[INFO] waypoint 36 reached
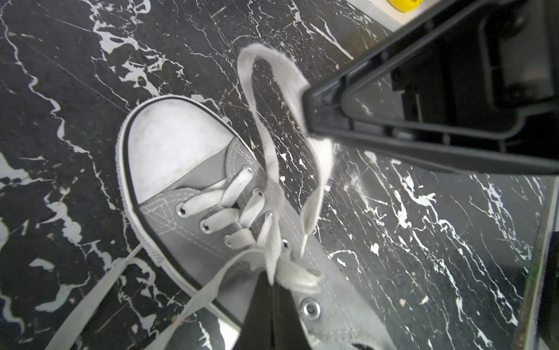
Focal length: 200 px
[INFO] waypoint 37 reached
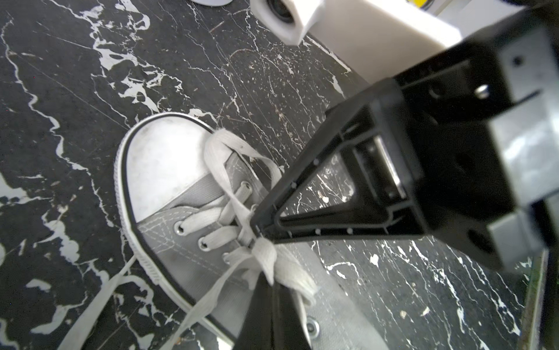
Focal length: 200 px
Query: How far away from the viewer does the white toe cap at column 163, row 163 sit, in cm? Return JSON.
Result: {"value_cm": 11.5}
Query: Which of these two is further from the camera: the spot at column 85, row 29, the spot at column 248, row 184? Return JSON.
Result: {"value": "spot at column 85, row 29"}
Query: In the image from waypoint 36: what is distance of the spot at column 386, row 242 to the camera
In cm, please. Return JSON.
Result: {"value_cm": 20.1}
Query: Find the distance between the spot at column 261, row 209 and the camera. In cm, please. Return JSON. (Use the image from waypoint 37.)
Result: {"value_cm": 11.6}
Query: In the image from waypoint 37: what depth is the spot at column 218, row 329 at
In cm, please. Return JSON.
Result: {"value_cm": 11.3}
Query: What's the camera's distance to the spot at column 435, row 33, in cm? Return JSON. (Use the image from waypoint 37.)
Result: {"value_cm": 8.2}
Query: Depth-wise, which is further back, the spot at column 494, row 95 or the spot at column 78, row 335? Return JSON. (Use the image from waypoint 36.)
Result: {"value": "spot at column 78, row 335"}
